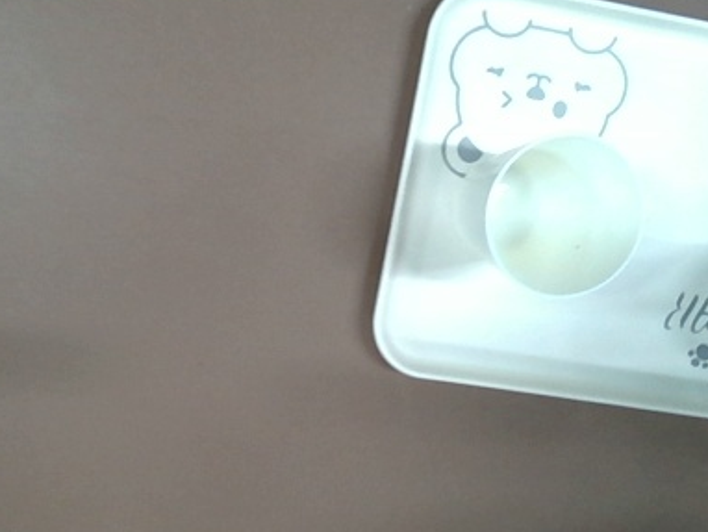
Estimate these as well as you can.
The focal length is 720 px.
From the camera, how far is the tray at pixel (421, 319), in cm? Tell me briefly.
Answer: The range from the camera to the tray at pixel (421, 319) is 42.1 cm.
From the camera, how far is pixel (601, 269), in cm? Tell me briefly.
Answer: The range from the camera to pixel (601, 269) is 38.6 cm.
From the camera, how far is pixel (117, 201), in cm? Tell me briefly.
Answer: The range from the camera to pixel (117, 201) is 38.9 cm.
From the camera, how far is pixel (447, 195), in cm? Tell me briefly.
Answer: The range from the camera to pixel (447, 195) is 41.7 cm.
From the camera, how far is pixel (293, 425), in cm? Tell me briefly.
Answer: The range from the camera to pixel (293, 425) is 42.3 cm.
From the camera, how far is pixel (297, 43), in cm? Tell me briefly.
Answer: The range from the camera to pixel (297, 43) is 39.5 cm.
